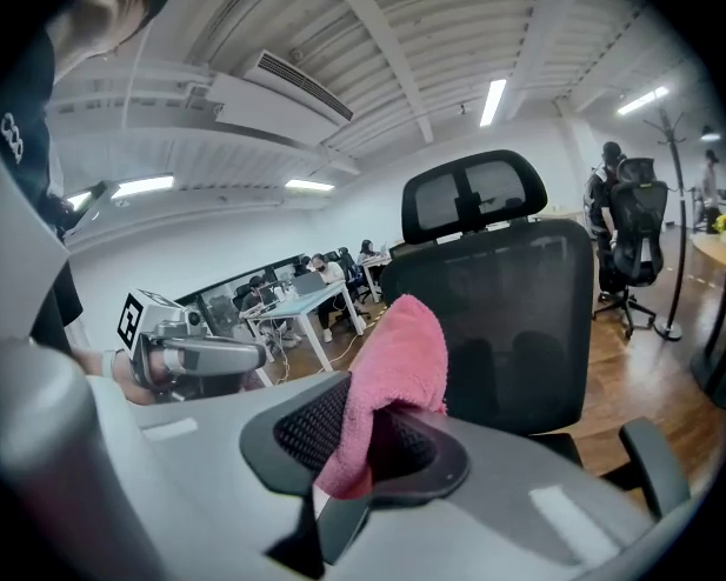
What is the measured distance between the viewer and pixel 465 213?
0.38m

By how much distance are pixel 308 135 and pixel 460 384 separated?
2864mm

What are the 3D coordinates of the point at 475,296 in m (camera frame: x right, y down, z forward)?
(0.250, 0.015, 0.358)

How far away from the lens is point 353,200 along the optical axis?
413.7cm

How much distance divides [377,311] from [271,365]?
1.77 metres

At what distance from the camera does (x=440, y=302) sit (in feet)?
1.30

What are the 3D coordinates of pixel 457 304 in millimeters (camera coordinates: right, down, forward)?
(214, 31, 378)

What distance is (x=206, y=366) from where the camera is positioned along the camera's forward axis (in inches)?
4.95

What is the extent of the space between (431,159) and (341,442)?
434.2 centimetres

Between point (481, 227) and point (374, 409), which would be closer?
point (374, 409)

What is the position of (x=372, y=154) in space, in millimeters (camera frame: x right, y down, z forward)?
(224, -3070, 3443)

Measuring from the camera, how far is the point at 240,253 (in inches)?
121.83

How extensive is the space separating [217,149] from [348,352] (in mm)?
3157

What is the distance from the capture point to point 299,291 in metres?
1.97

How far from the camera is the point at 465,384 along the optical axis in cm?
36.0

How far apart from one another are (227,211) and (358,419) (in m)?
3.59

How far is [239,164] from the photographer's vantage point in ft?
6.92

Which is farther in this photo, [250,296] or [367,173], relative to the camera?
[367,173]

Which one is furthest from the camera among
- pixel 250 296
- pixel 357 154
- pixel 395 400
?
pixel 357 154

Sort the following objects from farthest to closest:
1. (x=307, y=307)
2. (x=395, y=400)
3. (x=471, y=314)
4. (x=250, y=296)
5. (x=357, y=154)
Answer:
(x=357, y=154)
(x=250, y=296)
(x=307, y=307)
(x=471, y=314)
(x=395, y=400)

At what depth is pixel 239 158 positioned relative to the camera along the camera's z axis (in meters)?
1.98

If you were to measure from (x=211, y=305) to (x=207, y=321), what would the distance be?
30.3 cm

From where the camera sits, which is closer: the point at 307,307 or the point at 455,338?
the point at 455,338
